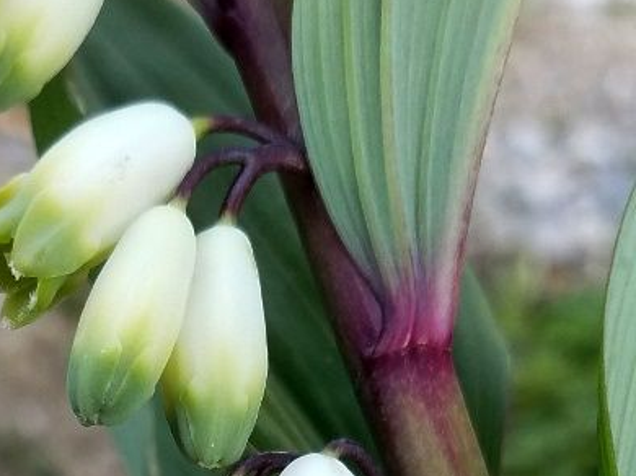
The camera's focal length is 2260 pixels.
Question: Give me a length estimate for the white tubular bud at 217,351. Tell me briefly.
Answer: Best guess, 1.7 cm.

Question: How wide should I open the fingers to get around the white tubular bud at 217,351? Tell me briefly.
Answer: 0.6 cm wide.

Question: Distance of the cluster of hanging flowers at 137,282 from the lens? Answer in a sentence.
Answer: The depth is 15.8 cm.

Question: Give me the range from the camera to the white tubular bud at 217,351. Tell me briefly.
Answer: Somewhere near 15.8 cm.

